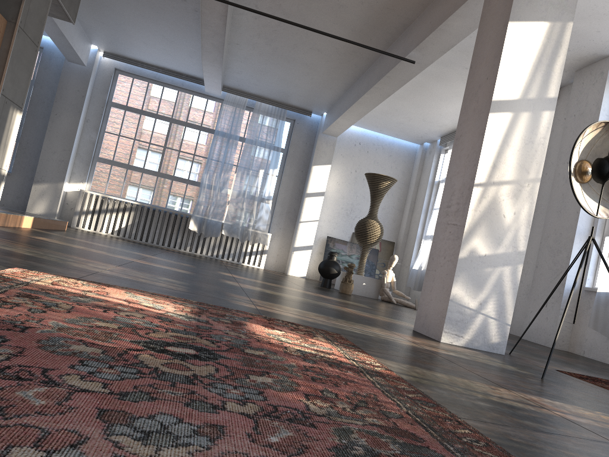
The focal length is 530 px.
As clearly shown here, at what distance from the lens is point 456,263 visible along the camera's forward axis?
4264 mm

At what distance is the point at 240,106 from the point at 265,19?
4.34 m

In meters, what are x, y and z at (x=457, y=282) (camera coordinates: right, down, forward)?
(1.05, 0.34, 4.25)

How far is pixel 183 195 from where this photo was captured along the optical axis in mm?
12351

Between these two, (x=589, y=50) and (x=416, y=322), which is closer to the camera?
(x=416, y=322)

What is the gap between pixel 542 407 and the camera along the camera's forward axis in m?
2.26

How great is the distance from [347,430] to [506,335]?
3396 millimetres

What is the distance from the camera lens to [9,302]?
6.16ft

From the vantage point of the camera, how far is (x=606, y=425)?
2.19 metres

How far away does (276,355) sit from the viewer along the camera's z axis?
2.02 m

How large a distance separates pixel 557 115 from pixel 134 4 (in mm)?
7175

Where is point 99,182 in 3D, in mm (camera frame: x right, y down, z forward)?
(-5155, -1306, 11939)

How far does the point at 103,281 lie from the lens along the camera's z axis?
320 centimetres

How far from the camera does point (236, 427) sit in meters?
1.13

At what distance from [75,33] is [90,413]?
11099mm

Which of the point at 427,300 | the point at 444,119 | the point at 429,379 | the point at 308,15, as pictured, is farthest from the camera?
the point at 444,119

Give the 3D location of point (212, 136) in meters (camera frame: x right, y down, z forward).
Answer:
(-2.72, -2.45, 12.50)

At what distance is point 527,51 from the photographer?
439 cm

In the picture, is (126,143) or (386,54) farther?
(126,143)

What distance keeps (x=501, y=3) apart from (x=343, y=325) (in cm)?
310

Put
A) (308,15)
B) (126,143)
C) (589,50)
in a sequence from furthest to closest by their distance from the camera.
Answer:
(126,143)
(308,15)
(589,50)

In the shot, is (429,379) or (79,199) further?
(79,199)

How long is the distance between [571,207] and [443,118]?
4616 millimetres
